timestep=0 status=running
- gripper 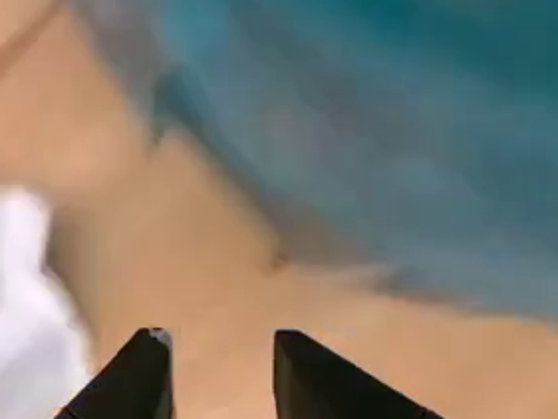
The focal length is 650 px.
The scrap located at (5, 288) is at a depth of 246 mm.
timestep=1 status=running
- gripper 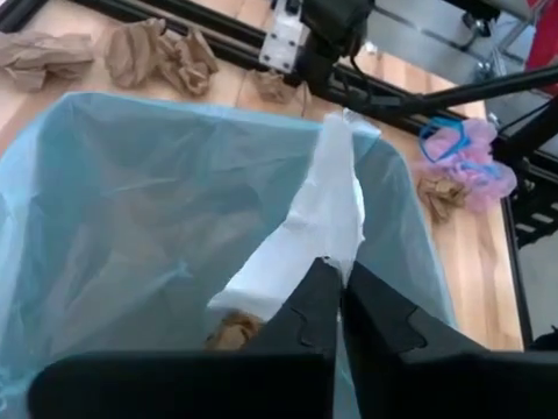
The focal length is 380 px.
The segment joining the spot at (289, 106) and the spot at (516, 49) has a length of 2255 mm.
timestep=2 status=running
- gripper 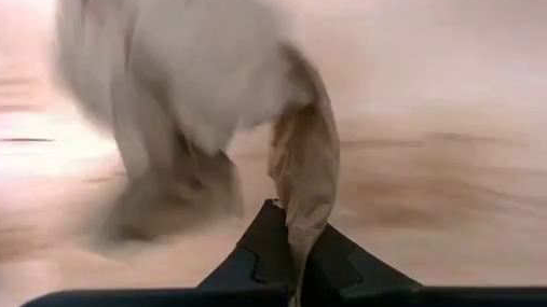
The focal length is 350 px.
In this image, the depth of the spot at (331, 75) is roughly 129 mm.
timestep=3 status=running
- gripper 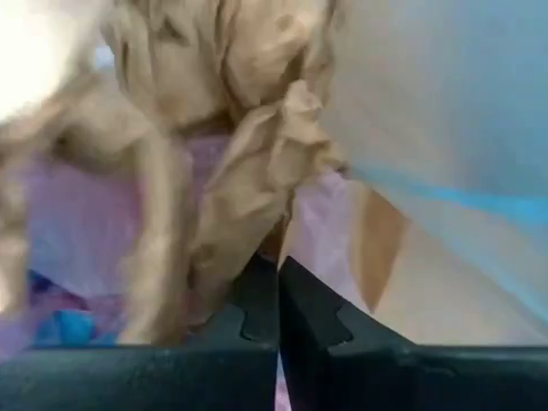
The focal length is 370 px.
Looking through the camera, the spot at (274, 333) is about 63 mm away.
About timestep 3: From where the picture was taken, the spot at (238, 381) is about 34 mm away.
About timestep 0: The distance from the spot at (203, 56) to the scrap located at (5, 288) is 126 mm.
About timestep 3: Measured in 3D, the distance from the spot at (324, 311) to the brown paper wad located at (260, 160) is 70 mm.
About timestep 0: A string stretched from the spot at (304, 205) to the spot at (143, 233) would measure 69 mm.
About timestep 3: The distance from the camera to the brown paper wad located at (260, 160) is 130 mm.
